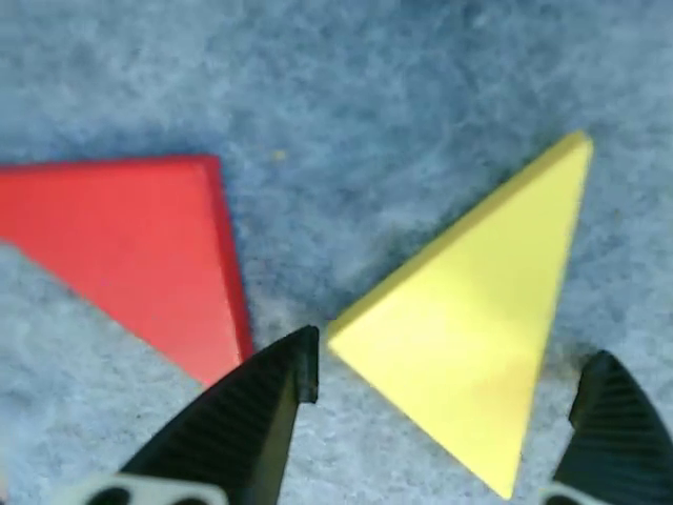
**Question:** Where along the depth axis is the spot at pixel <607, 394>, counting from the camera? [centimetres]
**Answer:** Approx. 9.5 cm.

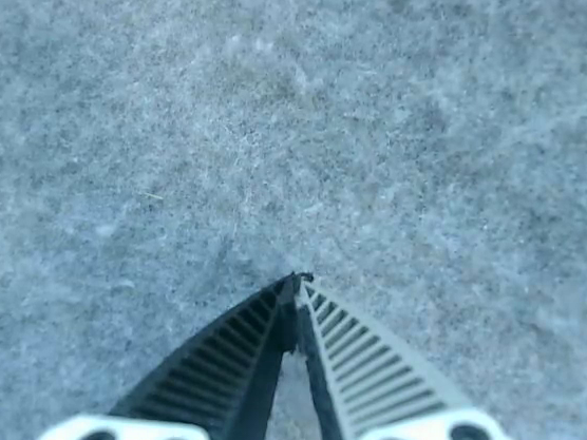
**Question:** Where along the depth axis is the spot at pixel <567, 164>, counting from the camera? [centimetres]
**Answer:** Approx. 12.9 cm.

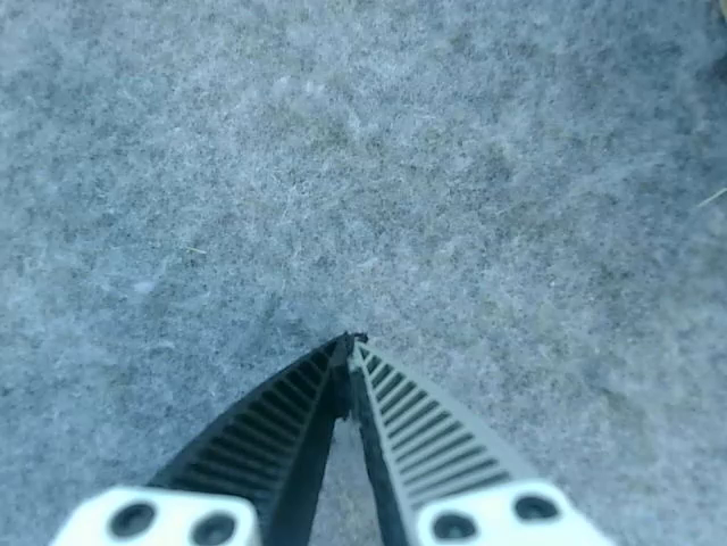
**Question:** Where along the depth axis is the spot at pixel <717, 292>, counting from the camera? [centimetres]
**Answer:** Approx. 12.7 cm.

